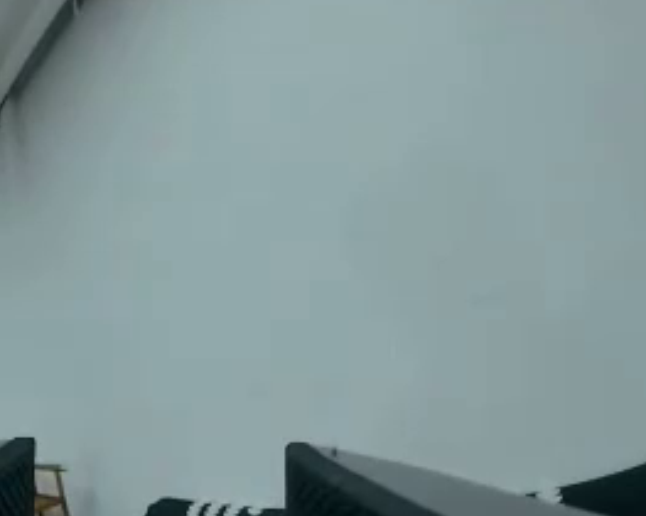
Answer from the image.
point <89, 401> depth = 1111 mm.
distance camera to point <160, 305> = 1017 mm.
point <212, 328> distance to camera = 941 mm.
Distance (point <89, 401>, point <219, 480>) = 620 mm.
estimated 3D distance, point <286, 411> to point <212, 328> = 286 mm.
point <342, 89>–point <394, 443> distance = 762 mm.
